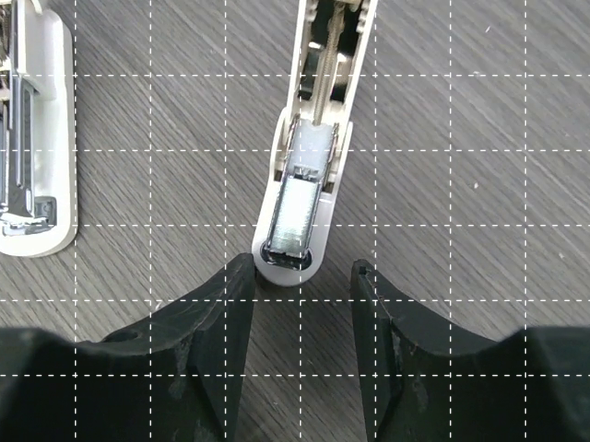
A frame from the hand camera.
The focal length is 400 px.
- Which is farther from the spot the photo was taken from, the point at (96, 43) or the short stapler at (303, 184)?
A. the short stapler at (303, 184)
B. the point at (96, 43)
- B
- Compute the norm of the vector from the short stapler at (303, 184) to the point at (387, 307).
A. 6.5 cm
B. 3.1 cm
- A
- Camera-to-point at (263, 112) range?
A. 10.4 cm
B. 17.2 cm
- B
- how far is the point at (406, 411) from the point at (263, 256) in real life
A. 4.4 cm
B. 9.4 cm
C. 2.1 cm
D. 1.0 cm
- B
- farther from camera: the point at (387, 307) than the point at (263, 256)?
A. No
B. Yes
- A
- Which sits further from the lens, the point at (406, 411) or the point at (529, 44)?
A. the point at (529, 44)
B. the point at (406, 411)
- A
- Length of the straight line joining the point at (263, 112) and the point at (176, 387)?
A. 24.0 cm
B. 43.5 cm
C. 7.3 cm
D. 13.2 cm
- D
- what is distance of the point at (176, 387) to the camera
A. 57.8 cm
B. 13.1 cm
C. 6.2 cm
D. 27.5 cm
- C
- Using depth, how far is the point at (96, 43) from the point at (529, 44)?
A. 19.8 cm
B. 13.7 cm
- A
